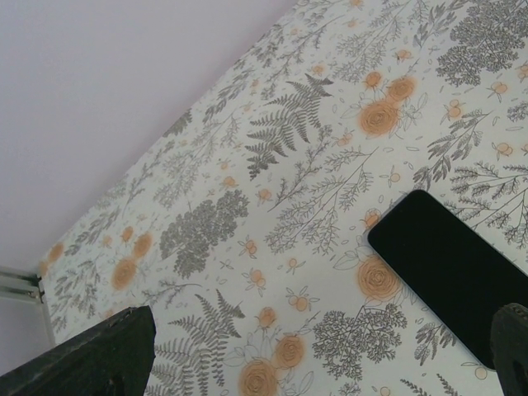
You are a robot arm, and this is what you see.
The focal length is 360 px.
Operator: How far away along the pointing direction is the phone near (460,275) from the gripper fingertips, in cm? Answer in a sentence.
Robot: The approach-axis offset between the TCP and the phone near (460,275) is 16.1 cm.
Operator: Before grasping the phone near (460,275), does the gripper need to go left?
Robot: no
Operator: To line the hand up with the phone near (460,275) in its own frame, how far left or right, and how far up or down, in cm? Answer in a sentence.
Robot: Aligning the claw with the phone near (460,275) in the gripper frame takes 11.3 cm right and 10.6 cm down.
